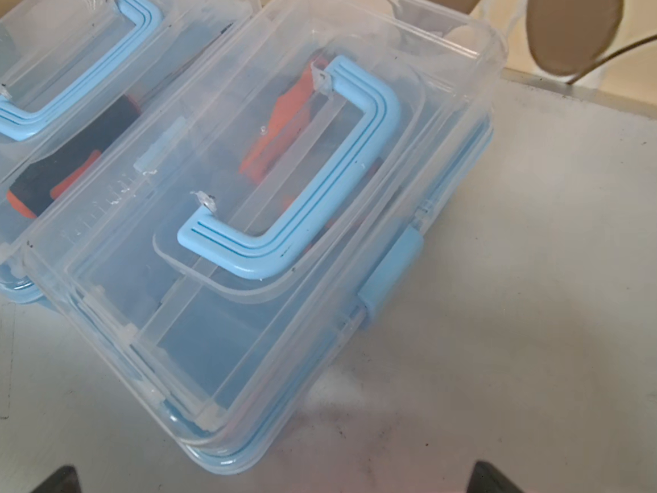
camera depth of the spot at (245, 268):
16.6 centimeters.
camera depth of the spot at (246, 407):
17.1 centimeters.
camera depth of the spot at (16, 201):
20.9 centimeters.
camera depth of the spot at (445, 151):
24.4 centimeters.
camera depth of the spot at (256, 390):
17.3 centimeters.
camera depth of the spot at (250, 302):
17.6 centimeters.
the spot at (649, 231) z distance from camera:
32.4 centimeters.
